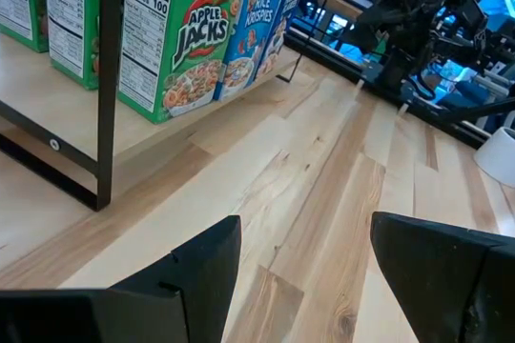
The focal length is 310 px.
Input: The green box at (73, 13) — how far ahead of the fingertips along the approach axis? [centimeters]
Output: The green box at (73, 13): 13.7 cm.
Input: I need to line up with the green box at (73, 13). How far sideways? [centimeters]
Output: Estimate: 14.9 cm left.
Input: left or right of the gripper, the dark blue cereal box at (259, 27)?
Output: For the dark blue cereal box at (259, 27), it's left.
Input: how far in front of the tool tip is the dark blue cereal box at (259, 27), along the approach
[centimeters]
Output: That'd be 23.4 cm.
